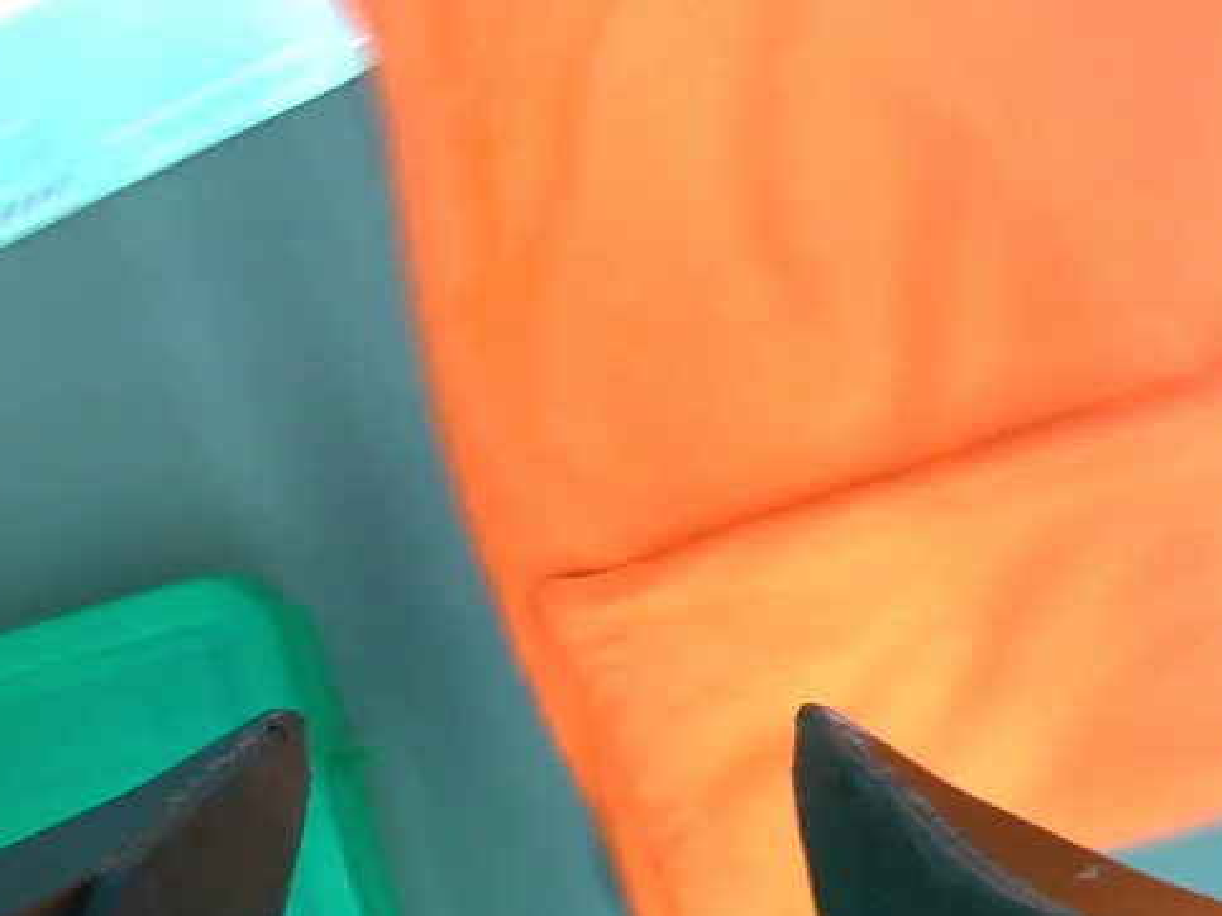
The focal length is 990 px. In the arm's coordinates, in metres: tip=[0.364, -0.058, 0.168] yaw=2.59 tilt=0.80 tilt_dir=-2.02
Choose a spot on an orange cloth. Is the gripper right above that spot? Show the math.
Orange cloth: at (884, 345)
Spot straight below the gripper: (603, 633)
Gap right in the image ≈ 0.080 m
Gap up in the image ≈ 0.082 m
Image right, in the arm's axes = (cos(yaw), sin(yaw)) = (cos(2.59), sin(2.59)) = (-0.852, 0.524)
Image up, in the arm's axes = (-sin(yaw), cos(yaw)) = (-0.524, -0.852)
Move = gap right × image right + gap up × image up = 0.080 × (-0.852, 0.524) + 0.082 × (-0.524, -0.852) = (-0.111, -0.028) m
Target = tip + move = (0.364, -0.058) + (-0.111, -0.028) = (0.253, -0.086) m
Distance to move = √((-0.111)² + (-0.028)²) = 0.114 m
Lined up (within 0.02 m)? 0.114 ≥ 0.02, so no
